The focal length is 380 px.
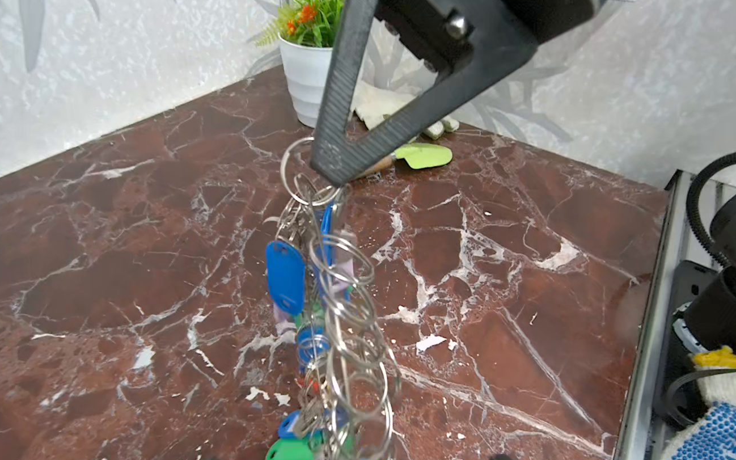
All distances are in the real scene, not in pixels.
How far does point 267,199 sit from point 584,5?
16.14 inches

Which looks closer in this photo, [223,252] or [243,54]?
[223,252]

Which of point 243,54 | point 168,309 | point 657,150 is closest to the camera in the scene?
point 168,309

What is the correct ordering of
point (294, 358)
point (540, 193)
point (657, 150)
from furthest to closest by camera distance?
point (657, 150), point (540, 193), point (294, 358)

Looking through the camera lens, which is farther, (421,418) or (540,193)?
(540,193)

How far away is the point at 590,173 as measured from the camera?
22.02 inches

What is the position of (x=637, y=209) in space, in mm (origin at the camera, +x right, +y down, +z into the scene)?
(341, -22, 503)

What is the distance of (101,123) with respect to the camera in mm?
595

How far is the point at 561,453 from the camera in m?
0.272

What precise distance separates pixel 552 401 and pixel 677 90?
1.522 ft

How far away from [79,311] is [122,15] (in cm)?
44.8

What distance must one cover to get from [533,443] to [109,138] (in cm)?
63.8

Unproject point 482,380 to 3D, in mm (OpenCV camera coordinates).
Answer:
(94, 117, 311)

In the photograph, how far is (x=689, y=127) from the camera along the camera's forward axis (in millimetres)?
548

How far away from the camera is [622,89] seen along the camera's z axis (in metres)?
0.573

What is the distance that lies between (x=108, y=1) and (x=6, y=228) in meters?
0.337

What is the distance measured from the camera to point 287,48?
21.38 inches

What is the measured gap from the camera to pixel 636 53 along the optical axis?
54.7cm

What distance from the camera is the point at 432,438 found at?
0.897 feet

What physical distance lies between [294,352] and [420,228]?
205 mm

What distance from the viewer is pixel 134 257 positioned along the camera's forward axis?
15.35 inches

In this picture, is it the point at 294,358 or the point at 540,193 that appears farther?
the point at 540,193

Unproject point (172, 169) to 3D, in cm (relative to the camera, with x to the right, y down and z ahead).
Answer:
(-26.3, -7.3, 51.0)
